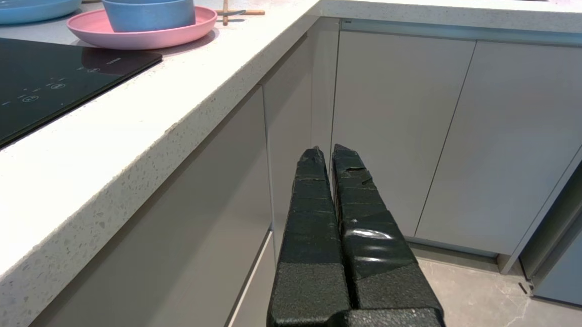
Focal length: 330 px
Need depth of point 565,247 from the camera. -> Approximately 92.2 cm.
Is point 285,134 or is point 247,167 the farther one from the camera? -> Point 285,134 is the farther one.
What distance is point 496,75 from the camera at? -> Somewhere near 77.2 cm.
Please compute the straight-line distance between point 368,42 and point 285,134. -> My estimate is 32.9 cm.
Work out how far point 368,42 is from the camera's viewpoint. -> Looks like 81.5 cm.
